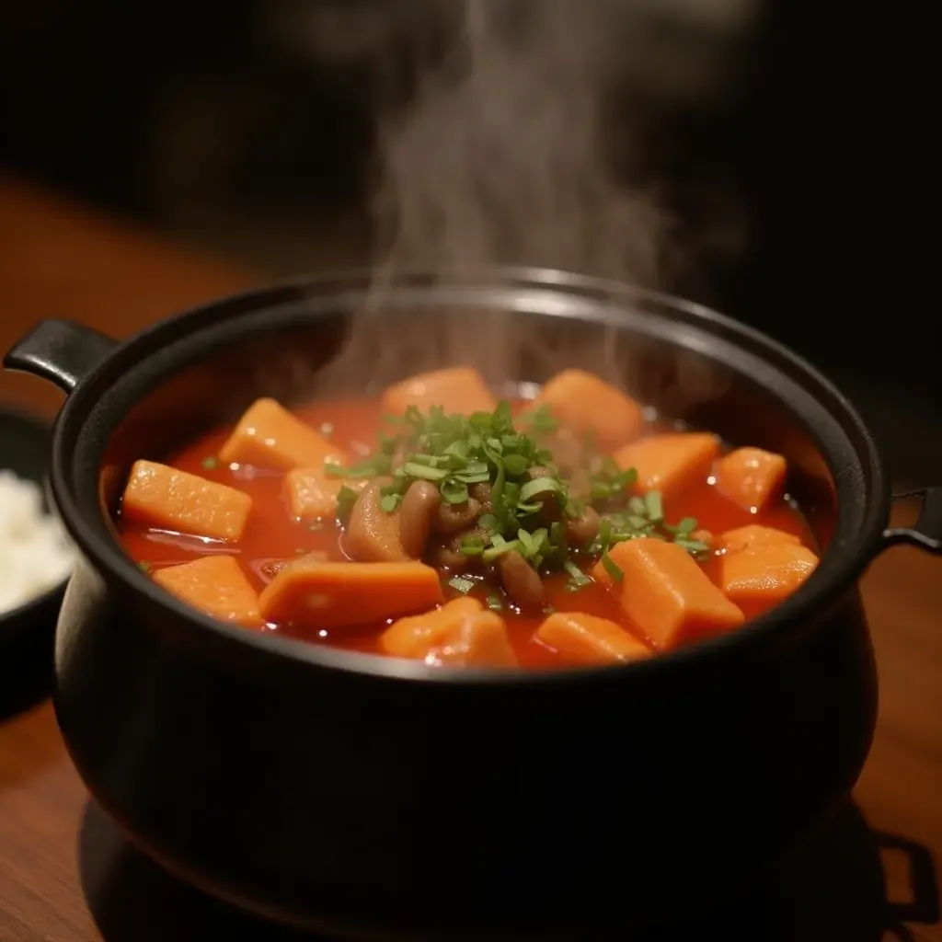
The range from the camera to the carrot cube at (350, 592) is 18.1 inches.
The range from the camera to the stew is 19.4 inches.
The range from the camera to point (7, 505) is 23.5 inches.
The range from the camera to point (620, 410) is 22.5 inches.
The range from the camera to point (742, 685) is 16.0 inches.
